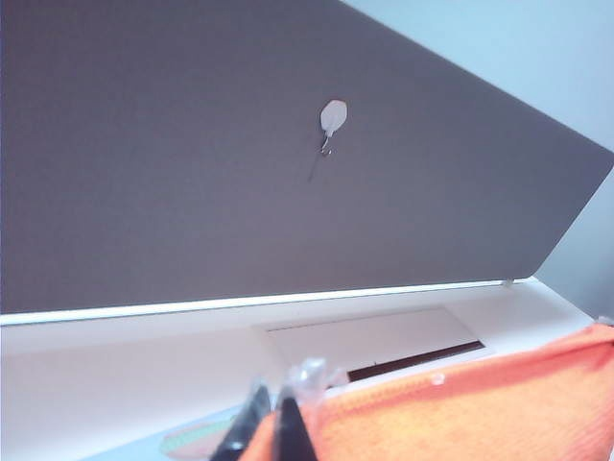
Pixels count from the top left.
Looking through the camera, the surface at (342, 55) is about 385 mm away.
The surface at (56, 54) lies at roughly 270 mm from the camera.
The surface at (592, 251) has a depth from the camera of 1173 mm.
The 3D distance between the surface at (342, 55) and the surface at (106, 131) comes to 205 mm.
